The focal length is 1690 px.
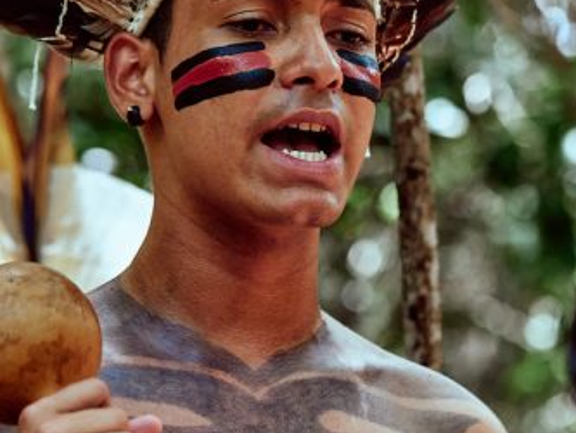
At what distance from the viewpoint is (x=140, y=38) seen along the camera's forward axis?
10.9 feet

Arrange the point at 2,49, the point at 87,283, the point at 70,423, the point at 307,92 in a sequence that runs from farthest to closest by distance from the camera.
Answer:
the point at 2,49, the point at 87,283, the point at 307,92, the point at 70,423

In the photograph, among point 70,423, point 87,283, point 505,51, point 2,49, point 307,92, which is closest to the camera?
point 70,423

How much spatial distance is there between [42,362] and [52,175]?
2099 millimetres

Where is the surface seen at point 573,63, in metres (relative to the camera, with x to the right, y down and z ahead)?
(1.08, -0.58, 6.35)

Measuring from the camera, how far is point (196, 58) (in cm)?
313

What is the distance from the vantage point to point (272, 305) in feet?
10.5

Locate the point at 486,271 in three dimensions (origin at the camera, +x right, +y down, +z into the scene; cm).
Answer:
(101, 28, 858)

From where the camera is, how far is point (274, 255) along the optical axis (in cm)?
318

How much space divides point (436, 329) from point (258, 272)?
49.9 inches

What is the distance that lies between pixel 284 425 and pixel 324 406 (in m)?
0.10

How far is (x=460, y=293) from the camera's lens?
843 cm

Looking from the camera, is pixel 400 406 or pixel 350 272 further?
pixel 350 272

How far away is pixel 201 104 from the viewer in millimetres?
3094

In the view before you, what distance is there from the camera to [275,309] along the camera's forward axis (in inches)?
126

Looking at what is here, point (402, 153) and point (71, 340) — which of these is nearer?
point (71, 340)

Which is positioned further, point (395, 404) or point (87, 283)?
point (87, 283)

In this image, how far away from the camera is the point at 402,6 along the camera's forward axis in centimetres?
361

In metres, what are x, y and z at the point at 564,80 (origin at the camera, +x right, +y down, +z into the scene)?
(1.04, -0.51, 6.31)

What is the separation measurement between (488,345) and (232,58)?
5900mm

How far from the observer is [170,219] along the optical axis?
126 inches

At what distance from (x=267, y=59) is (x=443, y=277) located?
542 cm

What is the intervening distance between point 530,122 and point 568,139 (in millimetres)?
260
